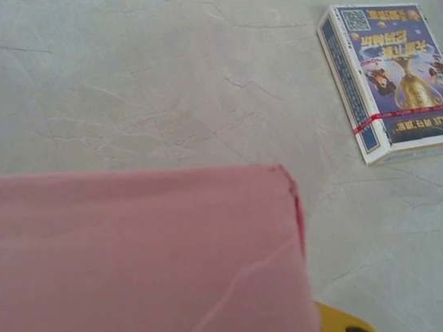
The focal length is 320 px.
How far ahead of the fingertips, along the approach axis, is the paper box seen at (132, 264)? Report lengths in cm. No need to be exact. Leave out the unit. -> 2
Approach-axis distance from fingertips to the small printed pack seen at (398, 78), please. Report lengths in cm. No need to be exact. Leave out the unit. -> 10
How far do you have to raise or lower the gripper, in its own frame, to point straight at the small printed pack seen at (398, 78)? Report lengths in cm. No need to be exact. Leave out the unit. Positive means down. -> -5
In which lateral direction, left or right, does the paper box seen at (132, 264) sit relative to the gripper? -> left
